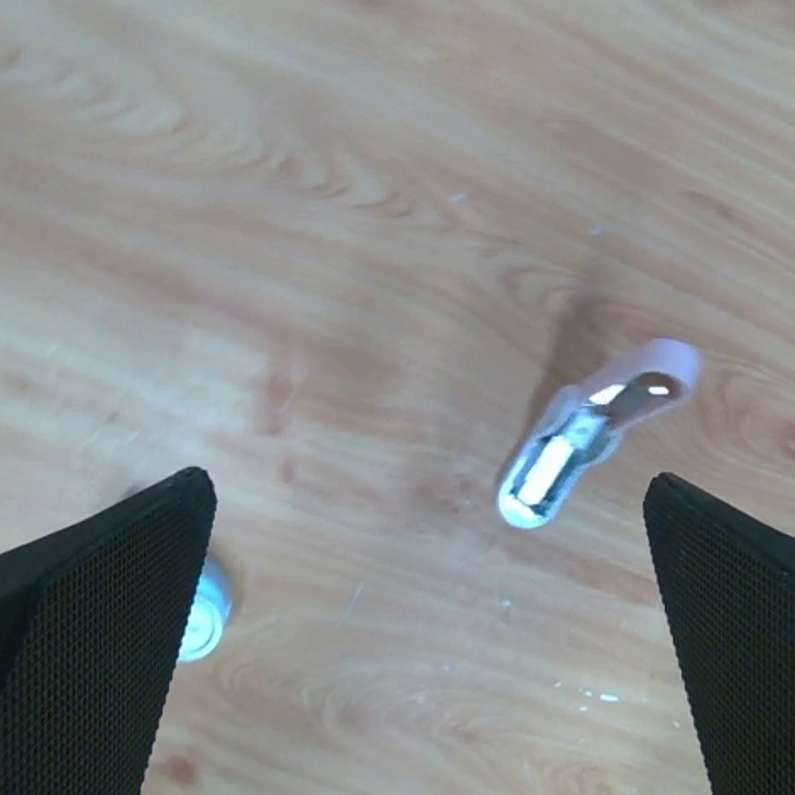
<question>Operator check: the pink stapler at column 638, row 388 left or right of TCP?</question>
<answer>right</answer>
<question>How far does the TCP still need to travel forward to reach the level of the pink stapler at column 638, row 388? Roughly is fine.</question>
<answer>10 cm</answer>
